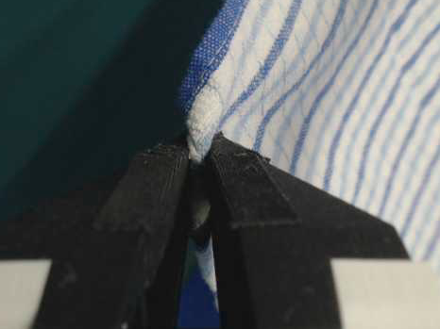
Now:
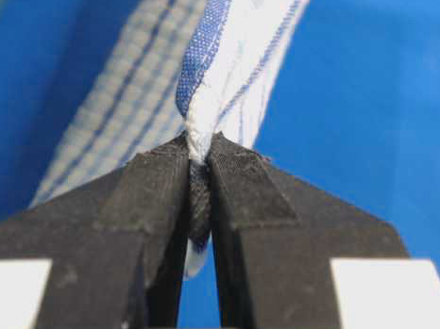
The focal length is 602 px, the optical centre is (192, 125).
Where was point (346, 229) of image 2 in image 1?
on the gripper
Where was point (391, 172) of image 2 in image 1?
out of view
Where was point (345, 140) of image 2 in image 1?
out of view
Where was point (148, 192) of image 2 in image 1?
on the gripper
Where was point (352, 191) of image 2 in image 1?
out of view
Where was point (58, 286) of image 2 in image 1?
on the gripper
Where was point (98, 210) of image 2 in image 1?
on the gripper
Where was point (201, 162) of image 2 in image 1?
moved
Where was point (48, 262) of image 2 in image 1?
on the gripper
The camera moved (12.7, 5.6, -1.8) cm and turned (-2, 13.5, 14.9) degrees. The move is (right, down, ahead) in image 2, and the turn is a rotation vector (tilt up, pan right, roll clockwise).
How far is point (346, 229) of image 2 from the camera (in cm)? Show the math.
In image 1: it moves with the camera, so can't triangulate
Estimated depth ≈ 9.1 cm
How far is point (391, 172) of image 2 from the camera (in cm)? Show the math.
In image 1: out of view, so can't triangulate
Estimated depth ≈ 30.4 cm
